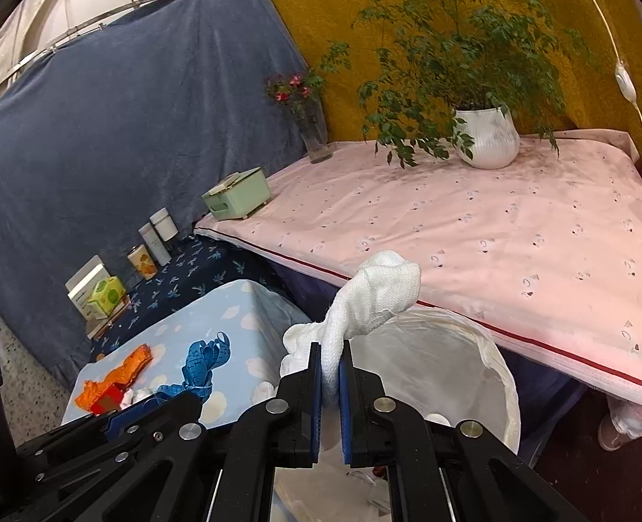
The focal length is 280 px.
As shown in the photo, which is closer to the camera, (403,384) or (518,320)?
(518,320)

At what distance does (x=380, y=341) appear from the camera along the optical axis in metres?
0.33

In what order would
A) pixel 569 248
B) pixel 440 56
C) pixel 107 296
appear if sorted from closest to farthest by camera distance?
pixel 569 248, pixel 440 56, pixel 107 296

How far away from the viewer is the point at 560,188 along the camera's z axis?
35.6 cm

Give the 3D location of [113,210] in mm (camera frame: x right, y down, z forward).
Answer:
(-835, -219, 891)

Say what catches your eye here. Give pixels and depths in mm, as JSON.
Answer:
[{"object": "white cloth", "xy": [374, 294], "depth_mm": 112}, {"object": "white-lined trash bin", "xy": [487, 367], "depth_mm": 214}]

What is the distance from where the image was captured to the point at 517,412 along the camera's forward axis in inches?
6.29

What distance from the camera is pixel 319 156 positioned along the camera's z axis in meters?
1.12

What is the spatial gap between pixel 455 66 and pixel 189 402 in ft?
2.26

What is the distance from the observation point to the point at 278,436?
0.219ft

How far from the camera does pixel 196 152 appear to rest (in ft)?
3.38

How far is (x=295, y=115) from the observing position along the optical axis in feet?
3.45

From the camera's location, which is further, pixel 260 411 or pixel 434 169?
pixel 434 169

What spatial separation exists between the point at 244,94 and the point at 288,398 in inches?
49.84

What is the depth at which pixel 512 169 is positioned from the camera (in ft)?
1.55

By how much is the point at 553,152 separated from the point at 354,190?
528mm

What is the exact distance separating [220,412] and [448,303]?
30.5 centimetres

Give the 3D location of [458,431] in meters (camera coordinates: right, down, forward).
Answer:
(0.038, 0.047, 0.060)
